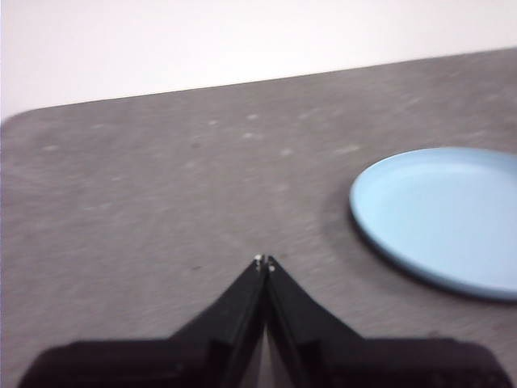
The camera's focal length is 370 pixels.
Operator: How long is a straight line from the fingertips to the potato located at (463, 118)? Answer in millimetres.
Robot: This image doesn't seem to have a potato in it.
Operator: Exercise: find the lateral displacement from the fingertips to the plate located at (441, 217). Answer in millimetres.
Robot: The lateral move that lines the hand up with the plate located at (441, 217) is 157 mm right.
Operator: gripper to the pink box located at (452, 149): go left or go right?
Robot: This image doesn't seem to have a pink box in it.
